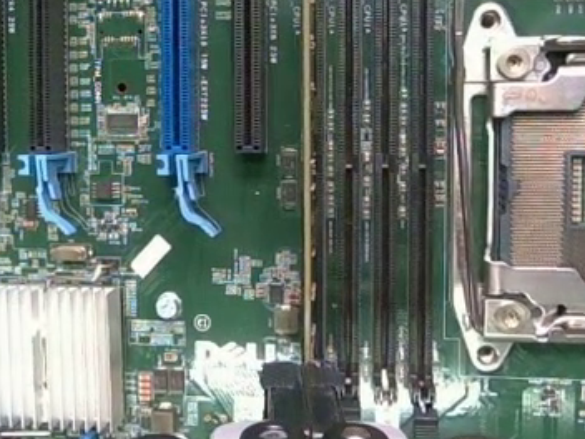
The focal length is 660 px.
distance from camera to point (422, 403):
19.2 centimeters
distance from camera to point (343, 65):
18.4 centimeters
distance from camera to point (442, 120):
18.4 centimeters
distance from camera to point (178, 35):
18.1 centimeters
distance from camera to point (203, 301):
19.7 centimeters
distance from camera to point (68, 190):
19.7 centimeters
